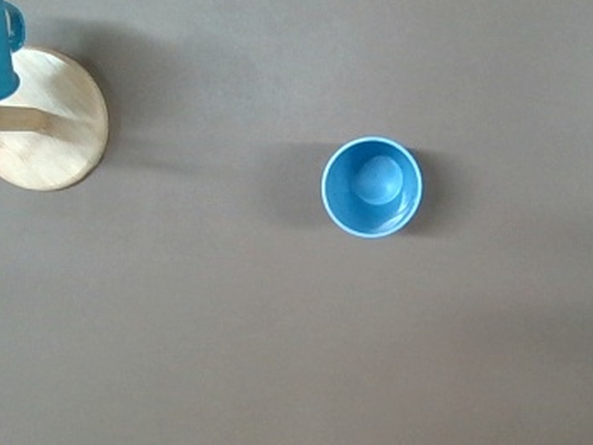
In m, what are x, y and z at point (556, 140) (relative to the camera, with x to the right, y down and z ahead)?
(0.239, -0.076, 0.579)

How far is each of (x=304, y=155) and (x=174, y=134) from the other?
0.123 metres

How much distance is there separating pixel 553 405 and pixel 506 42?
35.1cm

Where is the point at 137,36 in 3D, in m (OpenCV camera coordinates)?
(-0.143, -0.169, 0.630)

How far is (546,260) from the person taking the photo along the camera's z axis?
1.950ft

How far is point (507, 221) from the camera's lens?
59.6 centimetres

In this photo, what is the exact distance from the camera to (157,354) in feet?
2.204

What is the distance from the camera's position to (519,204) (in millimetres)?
592

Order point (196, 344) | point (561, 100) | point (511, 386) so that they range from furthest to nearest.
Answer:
point (196, 344), point (511, 386), point (561, 100)

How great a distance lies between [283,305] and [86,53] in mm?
297

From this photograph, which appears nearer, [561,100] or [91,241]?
[561,100]

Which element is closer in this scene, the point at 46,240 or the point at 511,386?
the point at 511,386

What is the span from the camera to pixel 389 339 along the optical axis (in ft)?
2.068

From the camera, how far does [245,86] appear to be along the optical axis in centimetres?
62.0

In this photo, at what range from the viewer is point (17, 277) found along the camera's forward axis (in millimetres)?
684

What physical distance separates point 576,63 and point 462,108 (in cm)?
11.0

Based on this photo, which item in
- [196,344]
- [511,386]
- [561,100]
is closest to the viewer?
[561,100]

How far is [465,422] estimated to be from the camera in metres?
0.629

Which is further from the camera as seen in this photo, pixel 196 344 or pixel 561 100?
pixel 196 344

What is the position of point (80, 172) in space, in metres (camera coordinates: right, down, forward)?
(-0.199, -0.045, 0.645)

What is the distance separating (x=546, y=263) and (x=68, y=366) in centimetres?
48.7

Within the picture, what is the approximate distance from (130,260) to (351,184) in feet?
0.751

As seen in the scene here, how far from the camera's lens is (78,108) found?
63.6 centimetres
